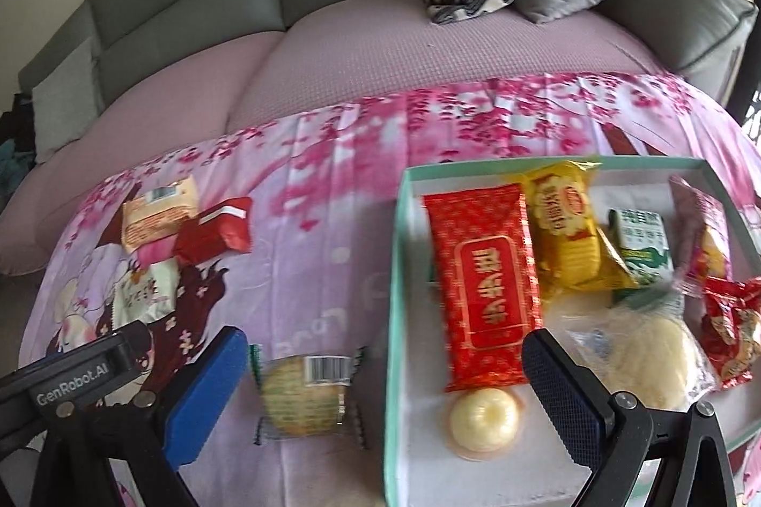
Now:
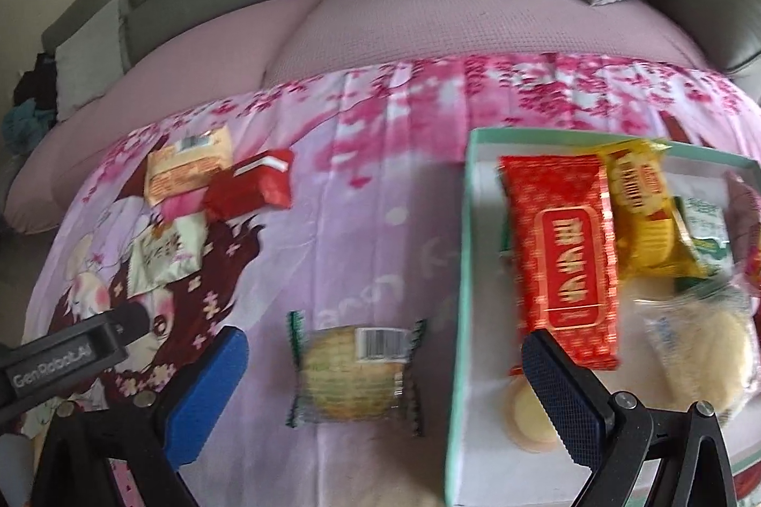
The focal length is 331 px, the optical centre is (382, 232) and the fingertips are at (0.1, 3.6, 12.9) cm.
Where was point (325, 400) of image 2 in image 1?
[281, 420]
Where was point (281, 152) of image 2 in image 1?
[240, 200]
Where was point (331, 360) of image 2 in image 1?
[285, 385]
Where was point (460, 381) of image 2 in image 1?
[393, 400]
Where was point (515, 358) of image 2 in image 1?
[448, 376]
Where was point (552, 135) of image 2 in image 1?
[483, 166]
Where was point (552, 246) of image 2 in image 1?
[471, 275]
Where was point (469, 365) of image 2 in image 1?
[405, 385]
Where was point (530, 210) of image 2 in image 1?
[449, 243]
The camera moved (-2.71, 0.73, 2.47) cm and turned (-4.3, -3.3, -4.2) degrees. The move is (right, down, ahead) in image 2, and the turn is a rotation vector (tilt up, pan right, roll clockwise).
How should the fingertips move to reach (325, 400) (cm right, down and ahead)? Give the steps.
Match in image 1: (281, 420)
Lens distortion: too large to triangulate
Depth ≈ 14.8 cm
Right of the camera ≈ -2.8 cm
Down from the camera ≈ 8.4 cm
Offset = (right, down, depth) - fingertips = (-2.8, 8.4, 14.8) - (0.1, 3.6, 12.9) = (-2.9, 4.8, 1.9) cm
Would closing now pinch that exact spot? no
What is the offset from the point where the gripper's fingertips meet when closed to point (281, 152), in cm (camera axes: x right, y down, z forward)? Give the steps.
Match in image 1: (240, 200)
Lens distortion: too large to triangulate
Depth ≈ 26.8 cm
Right of the camera ≈ -8.6 cm
Down from the camera ≈ -6.9 cm
Offset = (right, down, depth) - fingertips = (-8.6, -6.9, 26.8) - (0.1, 3.6, 12.9) = (-8.7, -10.5, 13.9) cm
Would closing now pinch that exact spot? no
